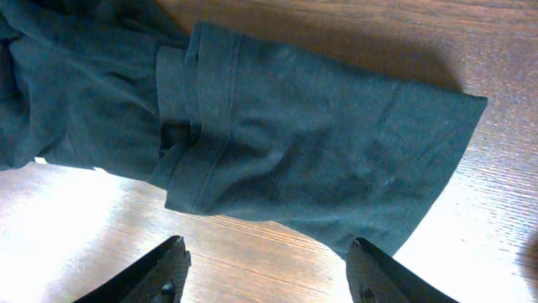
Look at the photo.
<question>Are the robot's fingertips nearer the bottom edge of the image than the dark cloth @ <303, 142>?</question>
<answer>yes</answer>
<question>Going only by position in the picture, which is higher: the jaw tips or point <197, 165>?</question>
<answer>point <197, 165></answer>
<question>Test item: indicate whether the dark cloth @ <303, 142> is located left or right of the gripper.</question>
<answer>right</answer>
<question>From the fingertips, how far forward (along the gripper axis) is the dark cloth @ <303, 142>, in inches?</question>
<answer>4.2</answer>
